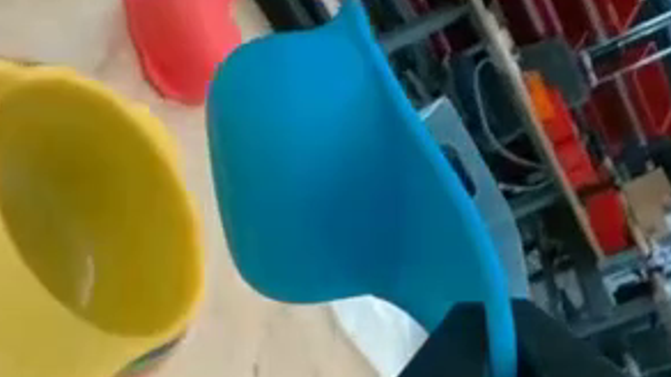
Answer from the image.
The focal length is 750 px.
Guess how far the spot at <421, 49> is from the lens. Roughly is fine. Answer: about 353 cm
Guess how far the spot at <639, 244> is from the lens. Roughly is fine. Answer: about 335 cm
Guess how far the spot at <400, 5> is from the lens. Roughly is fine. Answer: about 355 cm
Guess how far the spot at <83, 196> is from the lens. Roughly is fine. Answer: about 20 cm
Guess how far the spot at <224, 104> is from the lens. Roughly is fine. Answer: about 14 cm
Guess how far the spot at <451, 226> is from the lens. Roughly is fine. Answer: about 11 cm
